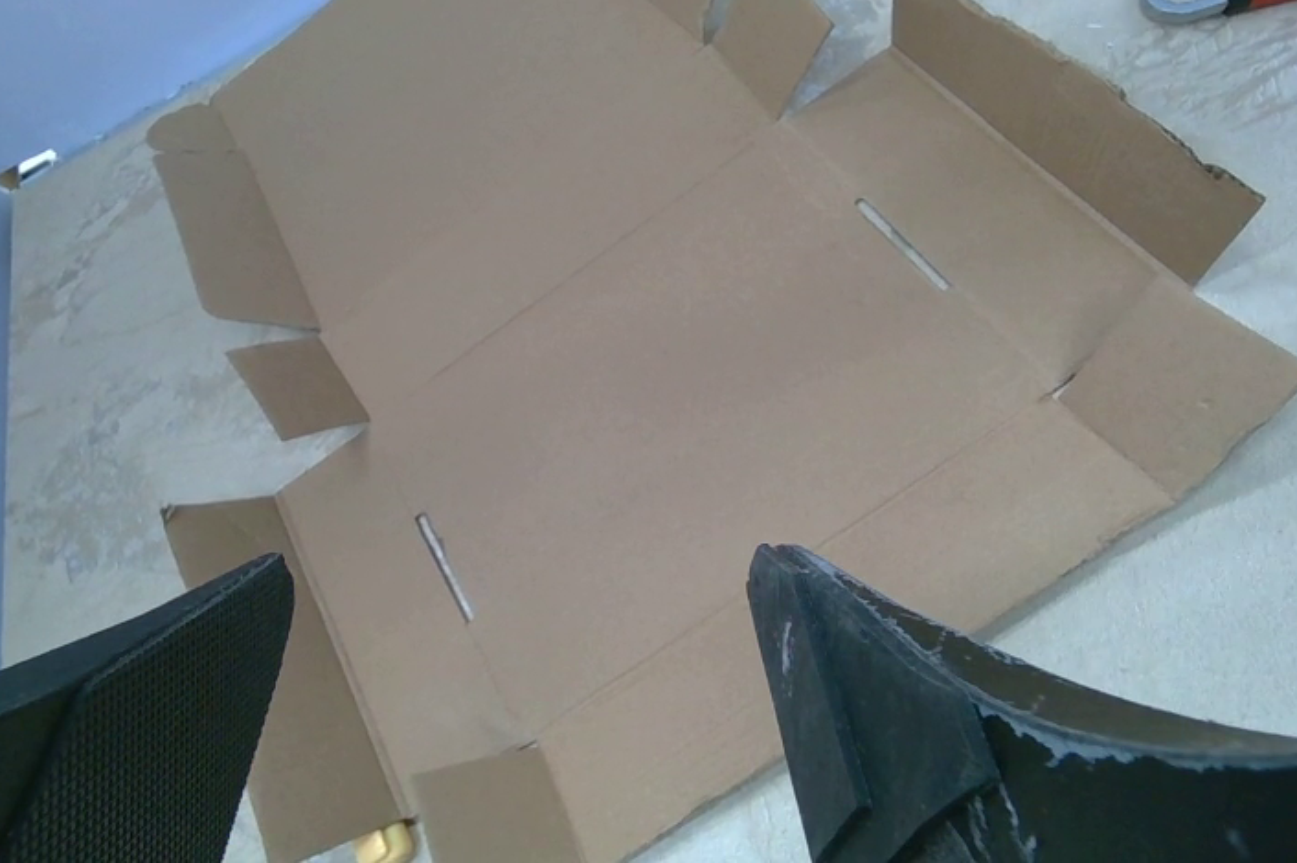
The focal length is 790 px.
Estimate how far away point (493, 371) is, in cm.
39.8
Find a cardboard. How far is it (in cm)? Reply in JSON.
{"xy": [664, 368], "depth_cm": 36.8}
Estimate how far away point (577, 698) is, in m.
0.332
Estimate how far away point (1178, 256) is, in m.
0.300
